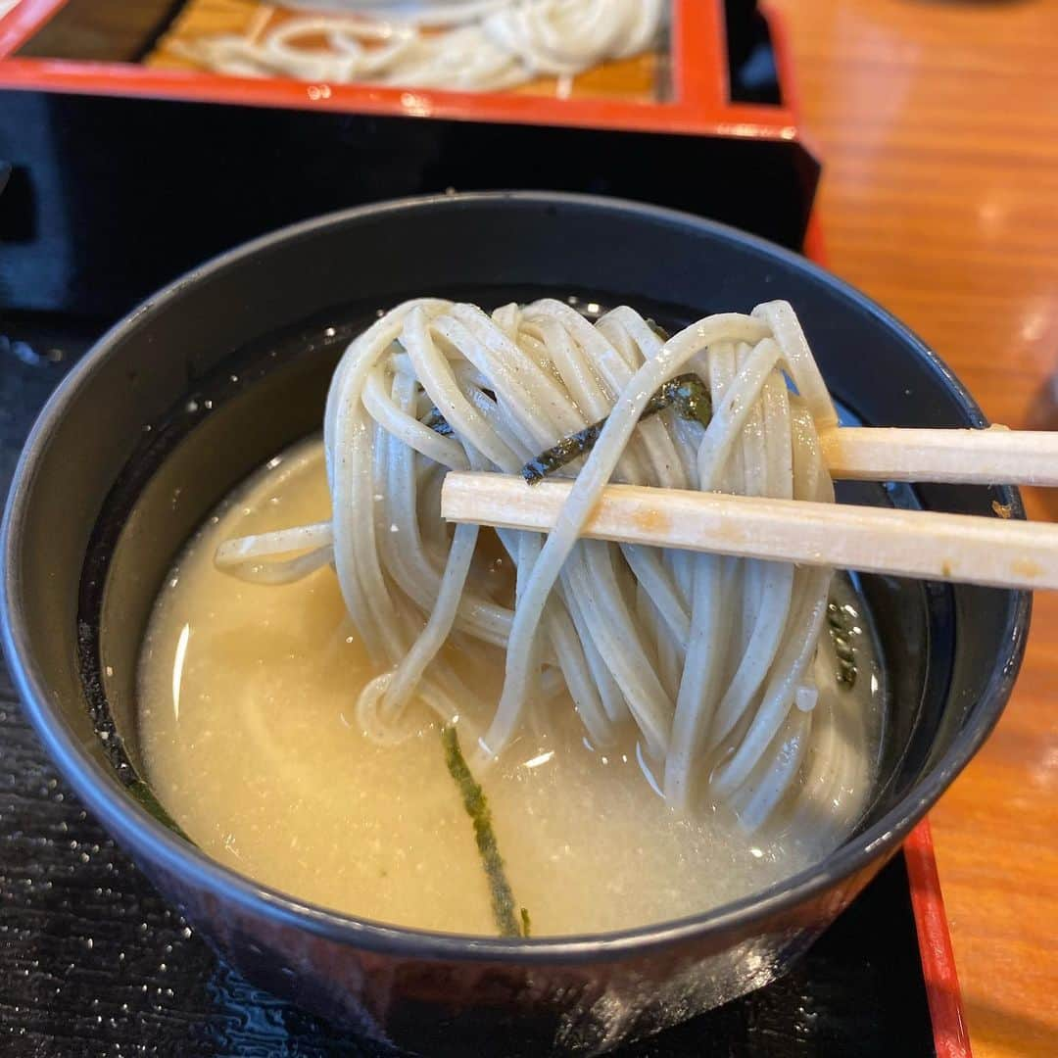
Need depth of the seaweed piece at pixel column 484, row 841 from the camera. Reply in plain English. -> The distance from the camera to the seaweed piece at pixel column 484, row 841 is 14.9cm.
